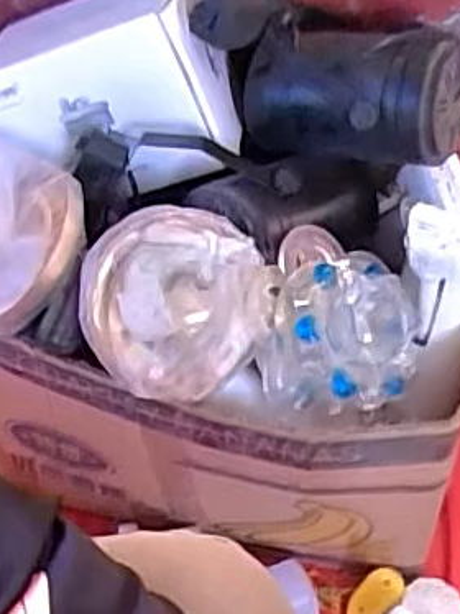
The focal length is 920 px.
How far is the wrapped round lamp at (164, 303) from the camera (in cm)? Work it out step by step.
Endpoints: (172, 205), (172, 401)
Physical size ≈ 14.4 cm
Apparent size = 401 - 205 = 196 px
Distance from the camera = focal length · physical size / apparent size = 920 · 14.4 / 196 = 67.6 cm
